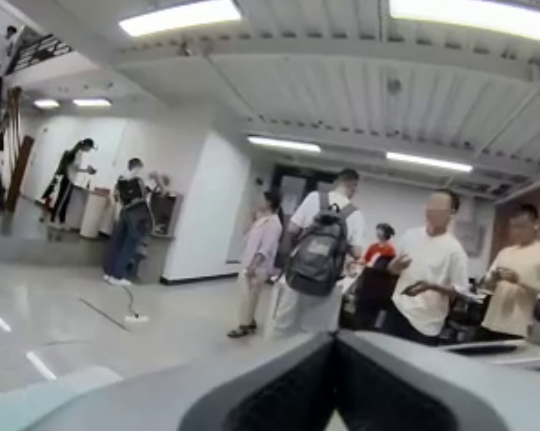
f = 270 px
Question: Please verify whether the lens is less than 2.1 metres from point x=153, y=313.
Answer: No.

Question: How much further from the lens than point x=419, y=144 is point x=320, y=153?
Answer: 0.92 metres.

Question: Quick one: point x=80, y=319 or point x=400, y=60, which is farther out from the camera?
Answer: Point x=80, y=319.

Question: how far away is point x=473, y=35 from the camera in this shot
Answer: 1.47 metres.

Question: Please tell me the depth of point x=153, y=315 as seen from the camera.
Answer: 2.74 metres.

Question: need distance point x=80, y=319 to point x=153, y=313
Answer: 0.75 metres.

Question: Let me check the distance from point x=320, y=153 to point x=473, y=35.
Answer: 3.09 metres.

